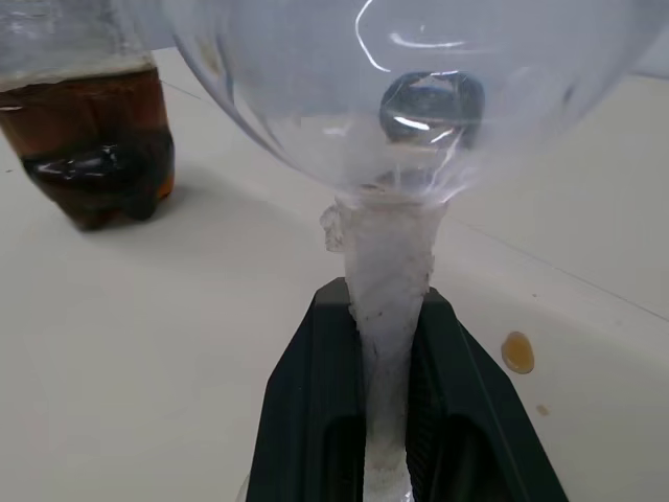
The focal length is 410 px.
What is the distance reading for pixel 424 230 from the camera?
0.209 ft

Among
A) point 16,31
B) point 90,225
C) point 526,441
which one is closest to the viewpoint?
point 526,441

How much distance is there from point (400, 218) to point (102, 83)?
6.95 inches

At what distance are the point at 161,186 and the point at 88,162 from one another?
0.037 m

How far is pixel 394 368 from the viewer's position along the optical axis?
71 millimetres

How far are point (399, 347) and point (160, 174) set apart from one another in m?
0.183

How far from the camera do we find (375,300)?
6.7 centimetres

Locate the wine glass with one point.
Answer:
(387, 281)

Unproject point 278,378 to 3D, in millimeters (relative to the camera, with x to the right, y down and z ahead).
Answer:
(-8, 20, 63)

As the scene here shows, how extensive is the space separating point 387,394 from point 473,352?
1.6 cm

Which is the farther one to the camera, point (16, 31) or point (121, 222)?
point (121, 222)

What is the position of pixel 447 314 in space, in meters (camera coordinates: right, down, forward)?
(0.021, 0.011, 0.073)

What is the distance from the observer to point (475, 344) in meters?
0.069

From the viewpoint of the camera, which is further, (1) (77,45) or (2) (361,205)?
(1) (77,45)

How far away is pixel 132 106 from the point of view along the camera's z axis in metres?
0.192

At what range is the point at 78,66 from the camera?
0.566ft

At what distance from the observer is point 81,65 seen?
17.3 centimetres

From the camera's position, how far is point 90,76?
0.177m
